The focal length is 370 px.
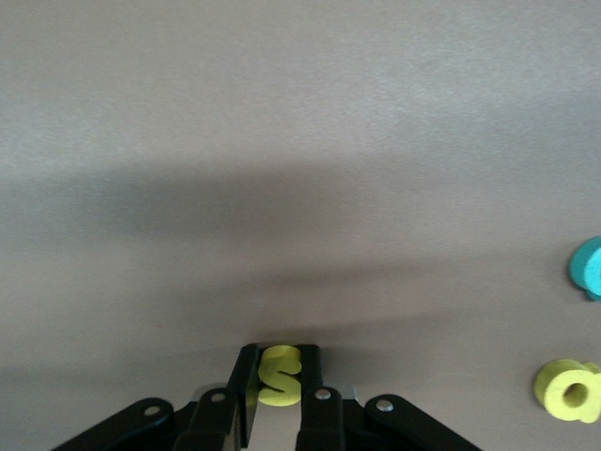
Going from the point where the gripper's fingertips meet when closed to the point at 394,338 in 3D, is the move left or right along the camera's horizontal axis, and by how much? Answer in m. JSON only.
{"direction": "right", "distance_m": 0.049}

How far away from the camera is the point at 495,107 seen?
0.430 ft

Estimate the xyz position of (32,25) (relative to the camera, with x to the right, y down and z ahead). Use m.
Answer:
(-0.096, -0.072, 0.128)

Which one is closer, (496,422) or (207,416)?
(207,416)

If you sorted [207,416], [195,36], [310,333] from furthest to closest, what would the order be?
1. [310,333]
2. [195,36]
3. [207,416]

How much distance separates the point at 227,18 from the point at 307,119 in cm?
4.4

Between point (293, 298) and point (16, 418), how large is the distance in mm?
141

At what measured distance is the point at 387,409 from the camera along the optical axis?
0.107 m

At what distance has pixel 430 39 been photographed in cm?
12.7

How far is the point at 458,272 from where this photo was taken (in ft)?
0.478

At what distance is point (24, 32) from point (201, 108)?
6.7 cm

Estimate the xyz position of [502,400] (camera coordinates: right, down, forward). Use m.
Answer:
(0.088, 0.075, 0.158)

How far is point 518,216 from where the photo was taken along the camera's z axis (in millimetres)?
140

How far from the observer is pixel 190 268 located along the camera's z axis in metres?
0.148

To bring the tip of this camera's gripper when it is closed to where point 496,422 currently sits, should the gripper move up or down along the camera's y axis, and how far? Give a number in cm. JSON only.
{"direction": "down", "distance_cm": 2.4}

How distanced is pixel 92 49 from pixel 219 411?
13.1 cm

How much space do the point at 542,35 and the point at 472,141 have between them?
0.041 meters

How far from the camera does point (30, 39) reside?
0.129m

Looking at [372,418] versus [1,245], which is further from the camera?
[1,245]

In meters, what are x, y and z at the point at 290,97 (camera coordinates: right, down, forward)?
(-0.005, -0.048, 0.132)

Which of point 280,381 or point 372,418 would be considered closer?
point 372,418

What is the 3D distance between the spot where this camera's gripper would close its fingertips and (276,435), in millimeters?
32

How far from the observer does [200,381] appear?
160 millimetres

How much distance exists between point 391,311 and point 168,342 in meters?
0.095

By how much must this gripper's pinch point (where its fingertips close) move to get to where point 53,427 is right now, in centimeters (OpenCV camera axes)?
(-10.5, 2.9, 0.3)

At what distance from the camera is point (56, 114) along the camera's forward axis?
0.135 m

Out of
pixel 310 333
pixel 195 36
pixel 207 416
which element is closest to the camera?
pixel 207 416
